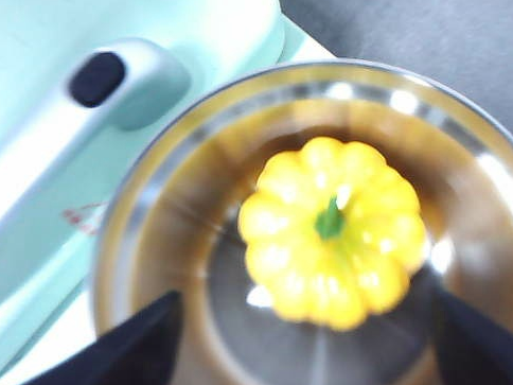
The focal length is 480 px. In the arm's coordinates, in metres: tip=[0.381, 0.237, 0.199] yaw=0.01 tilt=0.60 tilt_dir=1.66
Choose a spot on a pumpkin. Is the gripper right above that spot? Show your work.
Pumpkin: pixel (334, 230)
Going straight down, the gripper lands at: (314, 304)
Offset right in the picture ≈ 0.007 m
Offset up in the picture ≈ 0.028 m
Picture right, in the arm's axes = (cos(yaw), sin(yaw)) = (cos(0.01), sin(0.01)) = (1.000, 0.010)
Picture up, in the arm's axes = (-sin(yaw), cos(yaw)) = (-0.010, 1.000)
Move = offset right × picture right + offset up × picture up = 0.007 × (1.000, 0.010) + 0.028 × (-0.010, 1.000) = (0.007, 0.028) m
Goal = tip + move = (0.381, 0.237) + (0.007, 0.028) = (0.388, 0.265) m
Distance to move = √(0.007² + 0.028²) = 0.029 m
Lined up (within 0.02 m)? 0.029 ≥ 0.02, so no
